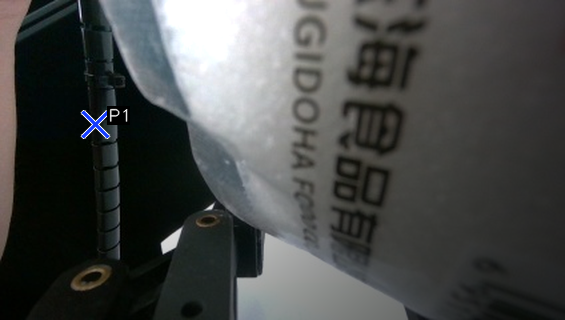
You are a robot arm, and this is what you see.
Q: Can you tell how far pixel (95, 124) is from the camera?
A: Approx. 181 millimetres.
